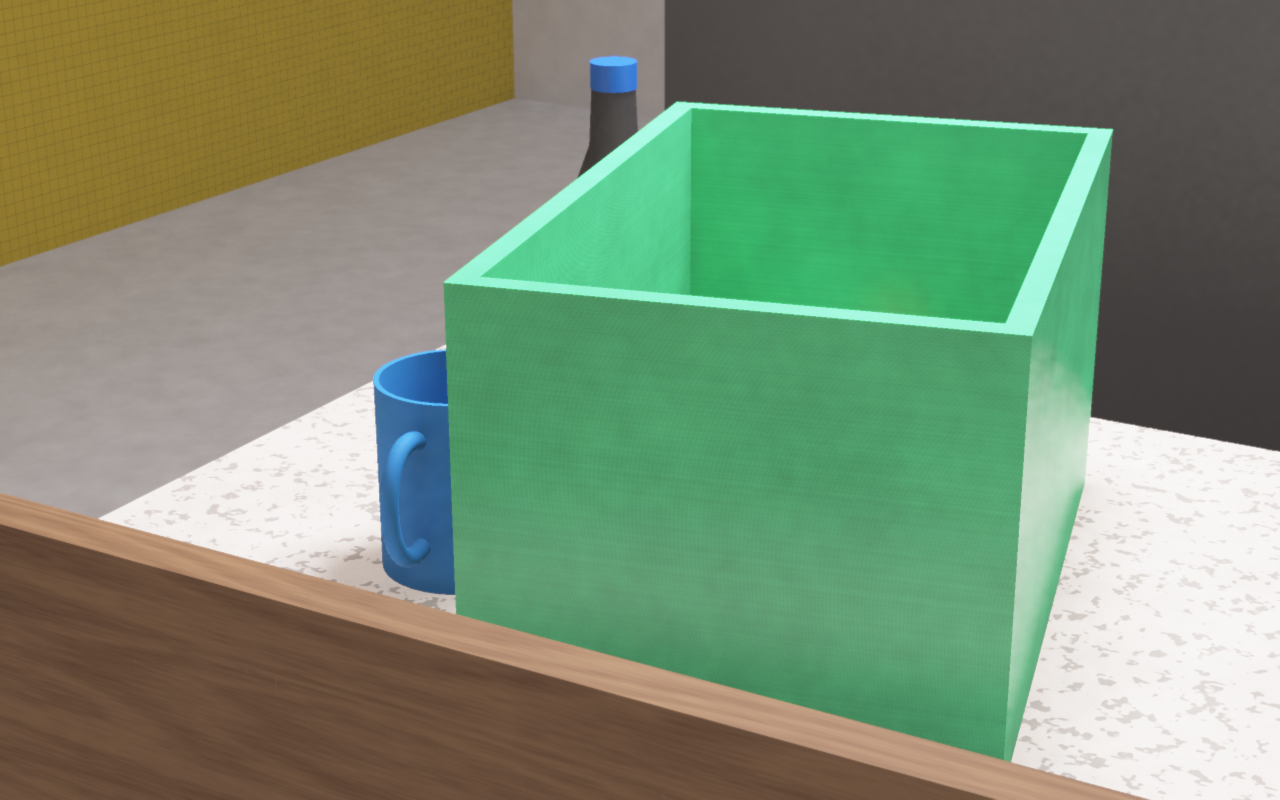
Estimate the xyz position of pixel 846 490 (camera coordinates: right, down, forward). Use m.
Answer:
(0.090, 0.039, 0.910)

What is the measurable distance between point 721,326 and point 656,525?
0.102 meters

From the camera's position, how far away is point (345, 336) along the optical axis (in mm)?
3624

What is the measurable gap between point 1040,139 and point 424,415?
1.284 feet

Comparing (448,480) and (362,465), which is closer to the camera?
(448,480)

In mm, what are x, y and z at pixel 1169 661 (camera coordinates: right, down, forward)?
(269, 133, 1062)

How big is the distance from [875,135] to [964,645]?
0.408 metres

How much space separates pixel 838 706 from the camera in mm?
947

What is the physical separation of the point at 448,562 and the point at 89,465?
207.5 cm

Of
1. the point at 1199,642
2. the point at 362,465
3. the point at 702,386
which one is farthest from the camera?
the point at 362,465

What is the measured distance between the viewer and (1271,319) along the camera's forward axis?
1569 mm

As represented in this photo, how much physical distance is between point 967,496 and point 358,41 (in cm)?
408.7

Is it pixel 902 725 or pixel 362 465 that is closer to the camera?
pixel 902 725

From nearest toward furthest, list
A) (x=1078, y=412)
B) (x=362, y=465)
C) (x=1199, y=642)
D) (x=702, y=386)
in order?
1. (x=702, y=386)
2. (x=1199, y=642)
3. (x=1078, y=412)
4. (x=362, y=465)

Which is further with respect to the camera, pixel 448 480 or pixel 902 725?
pixel 448 480

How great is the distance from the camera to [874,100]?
167.6cm

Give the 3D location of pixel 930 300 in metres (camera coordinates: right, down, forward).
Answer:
(0.174, -0.060, 1.255)

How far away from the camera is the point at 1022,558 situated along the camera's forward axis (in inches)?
36.26

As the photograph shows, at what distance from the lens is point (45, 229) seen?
4.097 m

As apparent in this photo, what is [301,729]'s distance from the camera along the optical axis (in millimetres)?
677

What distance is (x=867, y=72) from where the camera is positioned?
1.671 m

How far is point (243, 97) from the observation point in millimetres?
4514

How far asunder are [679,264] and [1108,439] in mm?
308
